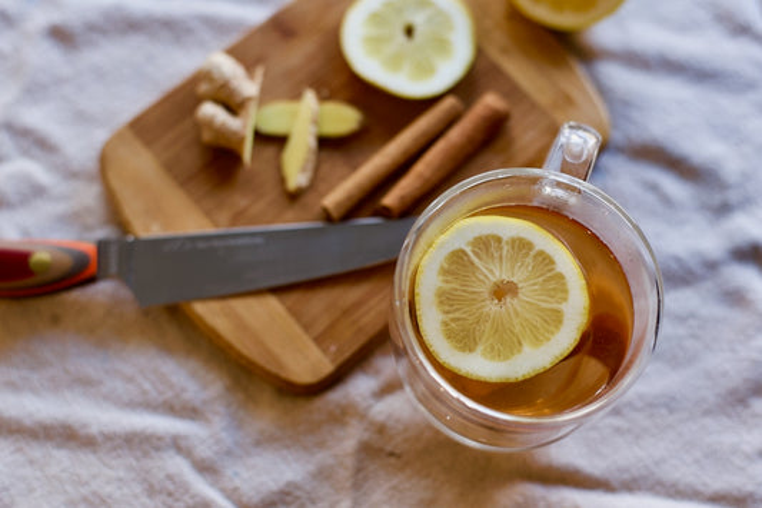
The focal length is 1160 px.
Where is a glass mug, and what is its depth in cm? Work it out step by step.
Pixel: (606, 289)
Edge pixels: (489, 447), (598, 135)
Apparent size = √((598 − 489)² + (447 − 135)²) = 330 px
Physical size ≈ 11.7 cm
Depth = focal length × physical size ÷ apparent size = 1160 × 11.7 ÷ 330 = 41.1 cm
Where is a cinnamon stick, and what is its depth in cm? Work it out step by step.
Pixel: (392, 156)
Edge pixels: (325, 212), (459, 99)
Apparent size = √((459 − 325)² + (212 − 99)²) = 175 px
Physical size ≈ 7.0 cm
Depth = focal length × physical size ÷ apparent size = 1160 × 7.0 ÷ 175 = 46.4 cm
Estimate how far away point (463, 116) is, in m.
0.474
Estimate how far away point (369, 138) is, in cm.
47.6
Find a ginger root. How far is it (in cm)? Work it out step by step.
Pixel: (228, 103)
Edge pixels: (223, 53), (245, 163)
Apparent size = √((245 − 223)² + (163 − 53)²) = 112 px
Physical size ≈ 4.5 cm
Depth = focal length × physical size ÷ apparent size = 1160 × 4.5 ÷ 112 = 46.6 cm
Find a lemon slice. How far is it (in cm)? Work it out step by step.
Pixel: (499, 299)
Edge pixels: (416, 276), (586, 322)
Apparent size = √((586 − 416)² + (322 − 276)²) = 176 px
Physical size ≈ 6.1 cm
Depth = focal length × physical size ÷ apparent size = 1160 × 6.1 ÷ 176 = 40.2 cm
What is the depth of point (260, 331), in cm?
45.5
